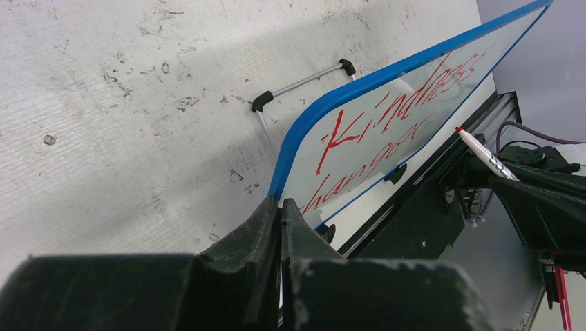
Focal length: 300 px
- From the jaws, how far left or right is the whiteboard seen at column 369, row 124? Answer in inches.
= right: 1.9
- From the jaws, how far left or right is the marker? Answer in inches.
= right: 6.9
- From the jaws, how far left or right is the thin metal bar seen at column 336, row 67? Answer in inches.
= right: 2.2
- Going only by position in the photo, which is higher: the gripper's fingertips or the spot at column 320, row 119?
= the spot at column 320, row 119
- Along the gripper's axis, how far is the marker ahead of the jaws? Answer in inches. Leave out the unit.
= 4.0
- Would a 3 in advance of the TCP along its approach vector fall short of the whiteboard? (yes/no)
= no
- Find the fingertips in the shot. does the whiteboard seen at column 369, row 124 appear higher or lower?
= higher
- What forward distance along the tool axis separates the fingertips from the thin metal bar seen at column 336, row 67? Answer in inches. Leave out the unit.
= 9.5
